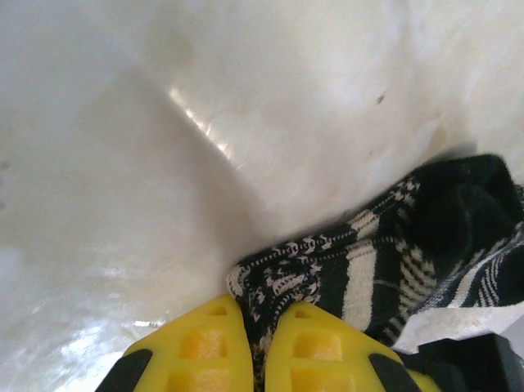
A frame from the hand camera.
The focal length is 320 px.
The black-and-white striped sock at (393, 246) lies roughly 49 mm from the fingertips.
